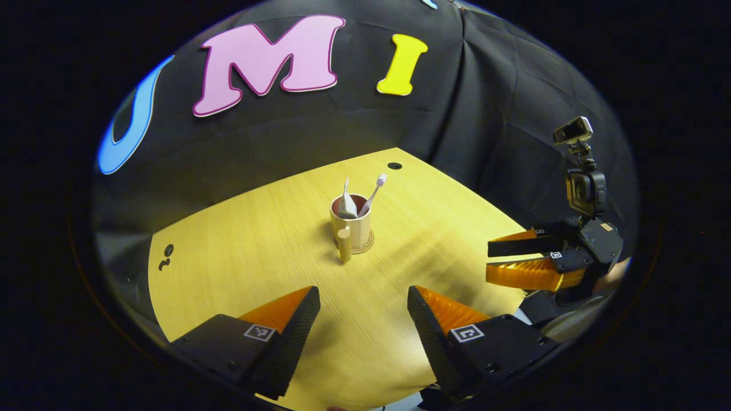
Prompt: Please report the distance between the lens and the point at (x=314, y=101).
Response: Its depth is about 38.5 centimeters.

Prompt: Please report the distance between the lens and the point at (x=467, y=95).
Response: Its depth is about 55.4 centimeters.

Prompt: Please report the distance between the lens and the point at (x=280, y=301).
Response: Its depth is about 10.9 centimeters.

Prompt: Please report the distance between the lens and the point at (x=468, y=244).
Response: Its depth is about 40.1 centimeters.

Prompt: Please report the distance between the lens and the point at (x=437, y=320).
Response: Its depth is about 8.5 centimeters.

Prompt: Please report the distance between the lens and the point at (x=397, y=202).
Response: Its depth is about 50.4 centimeters.

